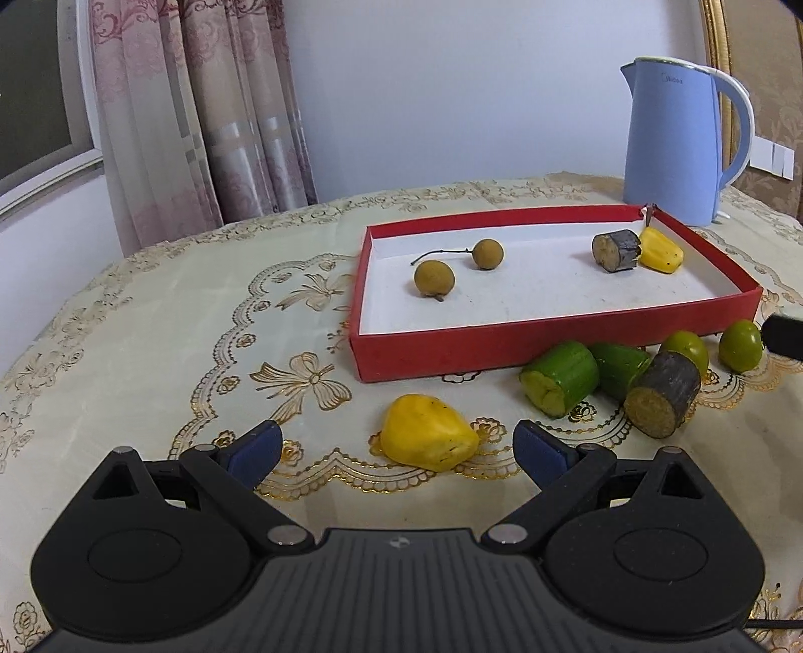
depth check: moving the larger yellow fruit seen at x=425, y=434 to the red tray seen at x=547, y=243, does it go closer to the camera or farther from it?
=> Farther.
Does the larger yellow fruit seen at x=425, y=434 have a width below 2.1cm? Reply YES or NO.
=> NO.
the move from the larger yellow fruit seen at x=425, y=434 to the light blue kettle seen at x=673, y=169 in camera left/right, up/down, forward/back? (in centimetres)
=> Right by 35.3cm, up by 26.3cm, forward by 20.2cm.
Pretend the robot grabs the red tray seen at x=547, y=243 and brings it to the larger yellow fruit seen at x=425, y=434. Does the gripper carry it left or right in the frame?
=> Left.
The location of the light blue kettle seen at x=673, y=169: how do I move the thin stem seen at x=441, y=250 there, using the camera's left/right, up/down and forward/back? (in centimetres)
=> Right by 32.2cm, up by 13.6cm, forward by 0.1cm.
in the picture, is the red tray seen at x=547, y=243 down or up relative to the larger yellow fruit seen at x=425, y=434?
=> Up.
